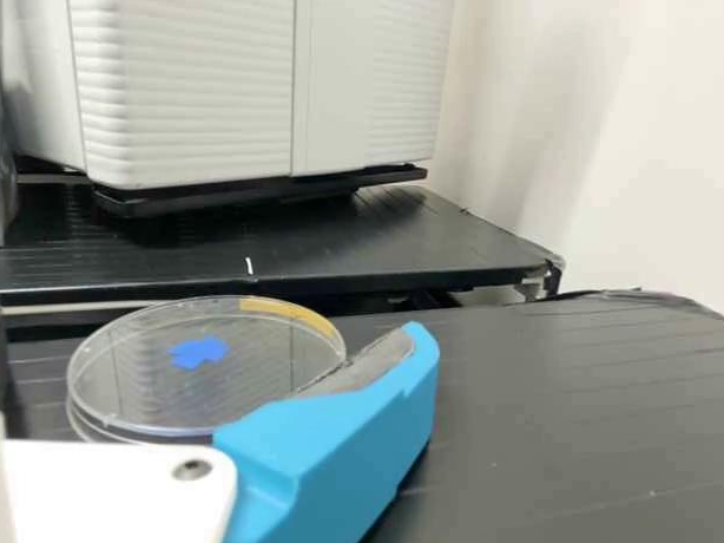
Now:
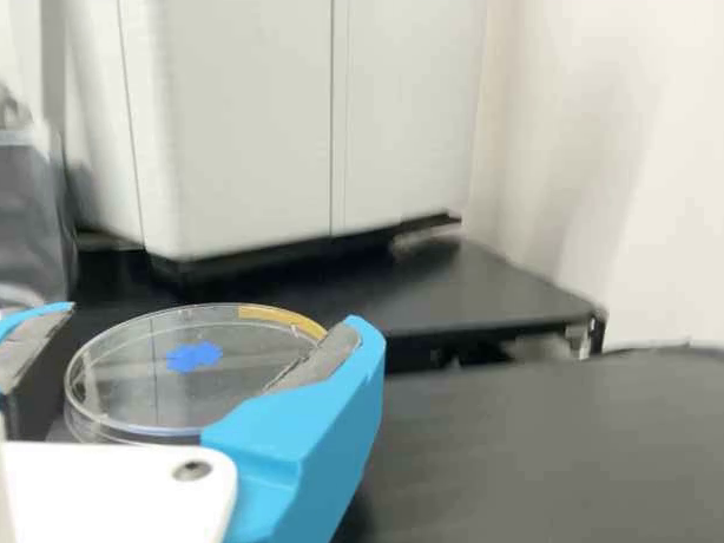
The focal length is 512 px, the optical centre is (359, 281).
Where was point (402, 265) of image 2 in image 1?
[366, 215]
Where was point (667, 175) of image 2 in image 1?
[631, 128]
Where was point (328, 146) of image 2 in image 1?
[290, 81]
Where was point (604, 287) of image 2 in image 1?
[562, 242]
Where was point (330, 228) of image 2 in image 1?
[291, 170]
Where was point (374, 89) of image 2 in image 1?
[341, 22]
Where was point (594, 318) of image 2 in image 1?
[551, 265]
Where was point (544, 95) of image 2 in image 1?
[515, 43]
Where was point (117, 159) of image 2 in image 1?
[57, 79]
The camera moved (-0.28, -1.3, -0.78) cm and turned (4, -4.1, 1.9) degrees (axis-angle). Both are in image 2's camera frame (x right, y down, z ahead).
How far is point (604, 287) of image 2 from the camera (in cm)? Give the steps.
Match in image 1: (562, 242)
Lens distortion: small
Without the rotation = (562, 242) rotated by (-4, 4.1, -1.9) degrees = (604, 270)
Disparity in y = 270 - 287 = -17 px
Pixels from centre = 270 - 281 = -11 px
Depth = (focal length * move down - pixels from centre * move ahead) / disparity = (512 * (-1.3) - (-11) * (-0.78)) / (-17) = (-665.6 - 8.58) / (-17) = -674.18 / (-17) = 39.7 cm
